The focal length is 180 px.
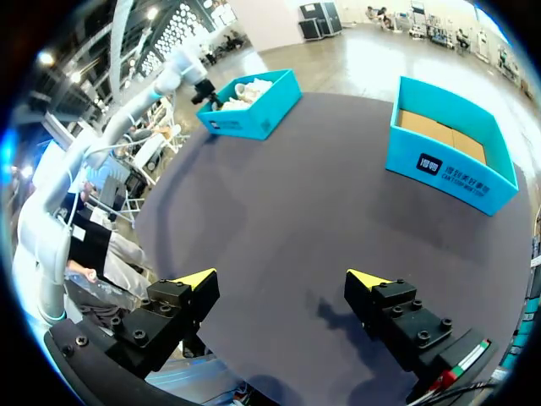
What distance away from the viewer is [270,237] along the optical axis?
43.0cm

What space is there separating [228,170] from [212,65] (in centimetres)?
814.6

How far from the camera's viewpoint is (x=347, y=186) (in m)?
0.415

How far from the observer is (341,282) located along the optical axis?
0.326 metres

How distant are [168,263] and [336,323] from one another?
22.23 inches

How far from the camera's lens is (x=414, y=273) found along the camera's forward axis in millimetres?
273

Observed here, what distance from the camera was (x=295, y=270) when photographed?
373 mm

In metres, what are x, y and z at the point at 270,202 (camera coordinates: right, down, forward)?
(-0.031, -0.014, 0.473)

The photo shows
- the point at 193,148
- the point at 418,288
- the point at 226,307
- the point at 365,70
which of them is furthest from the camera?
the point at 365,70

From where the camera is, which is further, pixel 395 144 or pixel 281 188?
pixel 281 188

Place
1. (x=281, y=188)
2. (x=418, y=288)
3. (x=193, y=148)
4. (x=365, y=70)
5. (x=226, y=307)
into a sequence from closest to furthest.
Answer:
(x=418, y=288) → (x=226, y=307) → (x=281, y=188) → (x=193, y=148) → (x=365, y=70)

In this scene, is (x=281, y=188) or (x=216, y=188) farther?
(x=216, y=188)

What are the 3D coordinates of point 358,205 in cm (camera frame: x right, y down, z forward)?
(17.6, -0.7, 38.5)

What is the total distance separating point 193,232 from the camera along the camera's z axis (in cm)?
53.3

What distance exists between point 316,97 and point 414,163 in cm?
49.8

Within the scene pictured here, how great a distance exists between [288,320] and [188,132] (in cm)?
359.9

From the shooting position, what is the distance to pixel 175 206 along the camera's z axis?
63.5 cm

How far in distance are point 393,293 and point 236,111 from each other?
0.605 metres

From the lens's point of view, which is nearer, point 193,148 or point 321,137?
point 321,137

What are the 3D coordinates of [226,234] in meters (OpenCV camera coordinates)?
(-0.156, 0.075, 0.479)

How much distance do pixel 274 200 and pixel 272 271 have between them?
18.5cm

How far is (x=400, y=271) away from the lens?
0.949 ft

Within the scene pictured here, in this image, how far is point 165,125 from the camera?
6.997 feet
